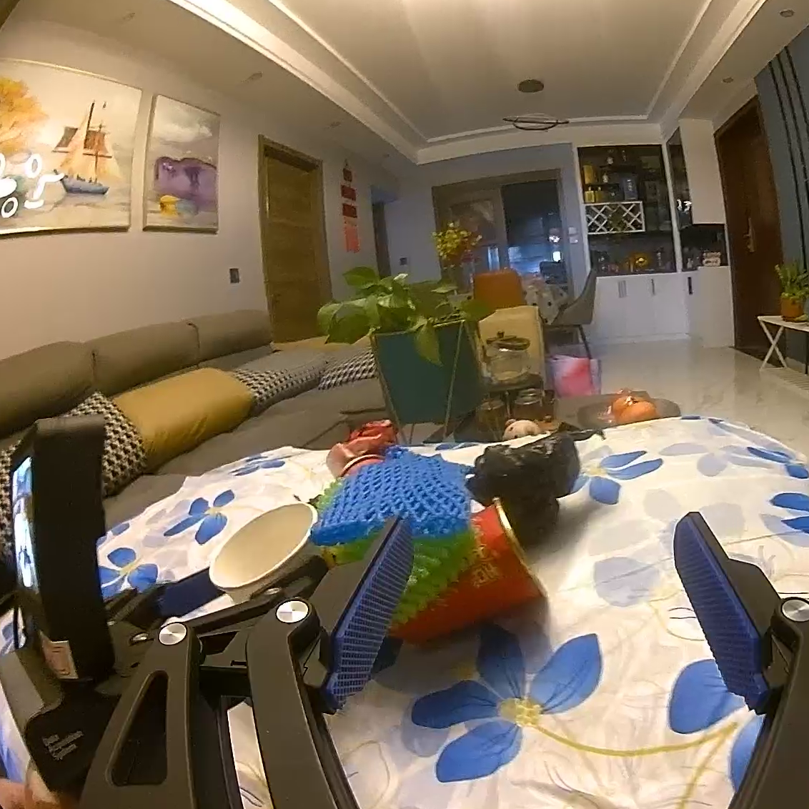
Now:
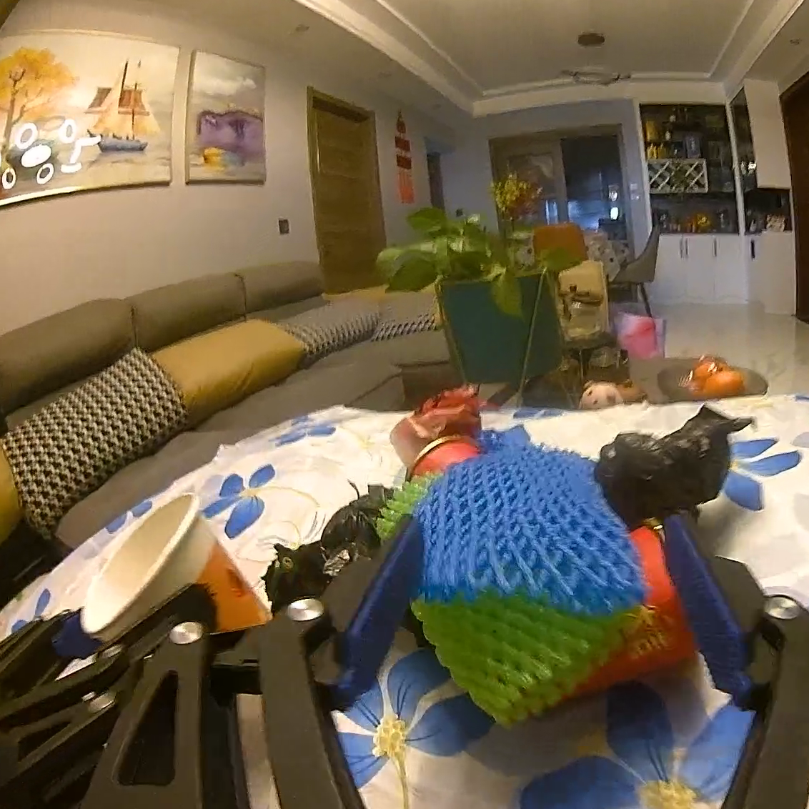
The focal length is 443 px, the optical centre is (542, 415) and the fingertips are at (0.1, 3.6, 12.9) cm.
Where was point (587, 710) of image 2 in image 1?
[463, 645]
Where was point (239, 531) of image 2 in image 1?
[207, 539]
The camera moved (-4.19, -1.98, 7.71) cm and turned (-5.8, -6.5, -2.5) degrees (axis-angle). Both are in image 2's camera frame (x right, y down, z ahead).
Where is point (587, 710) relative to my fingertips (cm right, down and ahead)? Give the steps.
In image 1: (463, 645)
Lens distortion: too large to triangulate
Depth by eye ≈ 15.4 cm
Right of the camera ≈ 1.9 cm
Down from the camera ≈ 12.3 cm
Offset = (right, down, depth) - fingertips = (1.9, 12.3, 15.4) - (0.1, 3.6, 12.9) = (1.8, 8.7, 2.5) cm
Between the fingers? no
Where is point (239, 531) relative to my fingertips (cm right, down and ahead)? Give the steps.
In image 1: (207, 539)
Lens distortion: too large to triangulate
Depth by eye ≈ 26.3 cm
Right of the camera ≈ -22.5 cm
Down from the camera ≈ 8.6 cm
Offset = (right, down, depth) - fingertips = (-22.5, 8.6, 26.3) - (0.1, 3.6, 12.9) = (-22.6, 5.0, 13.4) cm
Between the fingers? no
